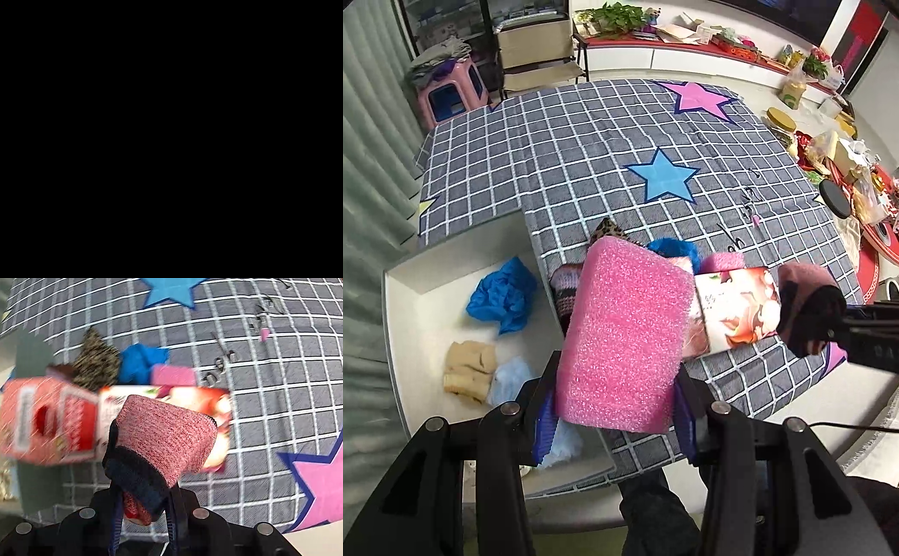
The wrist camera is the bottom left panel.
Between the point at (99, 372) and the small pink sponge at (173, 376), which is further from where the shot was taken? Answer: The point at (99, 372)
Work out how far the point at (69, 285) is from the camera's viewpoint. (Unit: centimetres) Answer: ~34.1 cm
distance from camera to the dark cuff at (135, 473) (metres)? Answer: ~0.089 m
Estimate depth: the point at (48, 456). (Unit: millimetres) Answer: ~155 mm
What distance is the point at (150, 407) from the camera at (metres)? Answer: ~0.108 m
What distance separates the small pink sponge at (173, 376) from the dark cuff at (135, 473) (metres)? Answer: ~0.155 m
